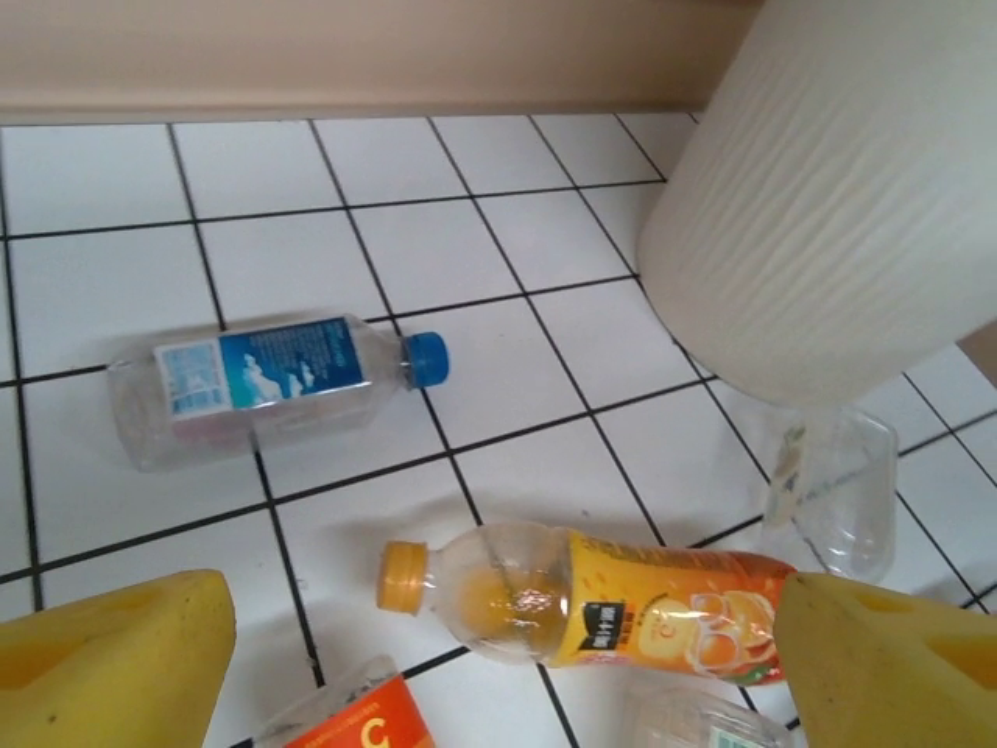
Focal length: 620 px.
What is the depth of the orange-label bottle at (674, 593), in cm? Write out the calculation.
Physical size ~ 5.3 cm
Opposite edges: (666, 668), (679, 550)
Size in the image = sqrt((679 - 666)**2 + (668 - 550)**2) = 119 px
Depth = focal length * physical size / size in the image = 620 * 5.3 / 119 = 27.6 cm
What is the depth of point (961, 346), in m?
0.555
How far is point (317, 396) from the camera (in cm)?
29.6
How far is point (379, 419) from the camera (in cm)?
35.2
